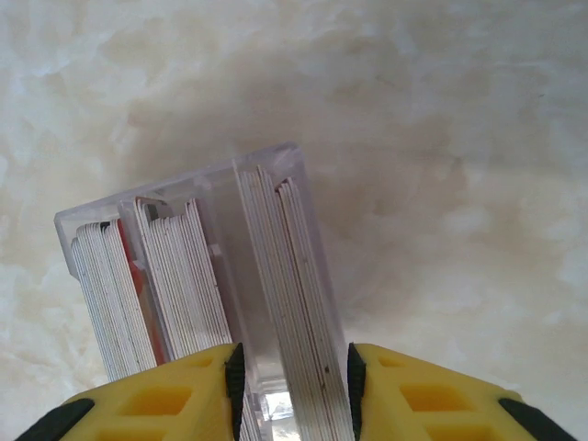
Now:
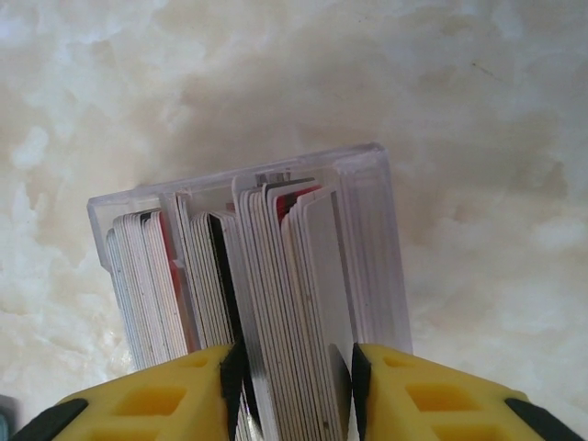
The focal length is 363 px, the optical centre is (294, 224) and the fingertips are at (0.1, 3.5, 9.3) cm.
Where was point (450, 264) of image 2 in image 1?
[375, 254]
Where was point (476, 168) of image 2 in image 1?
[389, 167]
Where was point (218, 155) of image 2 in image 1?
[165, 169]
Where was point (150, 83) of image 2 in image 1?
[99, 108]
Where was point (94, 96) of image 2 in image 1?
[48, 123]
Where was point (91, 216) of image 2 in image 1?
[58, 228]
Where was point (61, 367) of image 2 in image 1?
[29, 381]
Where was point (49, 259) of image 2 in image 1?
[12, 278]
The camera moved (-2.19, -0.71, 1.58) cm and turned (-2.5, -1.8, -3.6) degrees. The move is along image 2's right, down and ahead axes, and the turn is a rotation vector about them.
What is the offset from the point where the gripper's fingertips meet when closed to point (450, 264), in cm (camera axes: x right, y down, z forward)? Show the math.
In image 1: (375, 254)
Lens distortion: small
Without the rotation = (375, 254) rotated by (2.5, 1.8, 3.6) degrees = (385, 244)
Parallax in x = 385 - 450 = -65 px
Pixels from centre = 385 - 294 = 91 px
Depth = (focal length * move right - pixels from centre * move ahead) / parallax = (363 * (-2.19) - 91 * 1.58) / (-65) = (-794.97 - 143.78) / (-65) = -938.75 / (-65) = 14.4 cm
Right of the camera = (x - centre x) * depth / focal length = (450 - 294) * 14.4 / 363 = 6.2 cm
Down from the camera = (y - centre y) * depth / focal length = (264 - 224) * 14.4 / 363 = 1.6 cm
Offset = (right, down, depth) - fingertips = (6.2, 1.6, 14.4) - (0.1, 3.5, 9.3) = (6.1, -1.9, 5.1) cm
If I closed now, would that point be between the fingertips? no
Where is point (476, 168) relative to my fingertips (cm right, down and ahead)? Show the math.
In image 1: (389, 167)
Lens distortion: small
Without the rotation = (389, 167) rotated by (2.5, 1.8, 3.6) degrees = (406, 157)
Parallax in x = 406 - 476 = -70 px
Pixels from centre = 406 - 294 = 112 px
Depth = (focal length * move right - pixels from centre * move ahead) / parallax = (363 * (-2.19) - 112 * 1.58) / (-70) = (-794.97 - 176.96) / (-70) = -971.93 / (-70) = 13.9 cm
Right of the camera = (x - centre x) * depth / focal length = (476 - 294) * 13.9 / 363 = 7.0 cm
Down from the camera = (y - centre y) * depth / focal length = (168 - 224) * 13.9 / 363 = -2.1 cm
Offset = (right, down, depth) - fingertips = (7.0, -2.1, 13.9) - (0.1, 3.5, 9.3) = (6.9, -5.6, 4.6) cm
If I closed now, would that point be between the fingertips? no
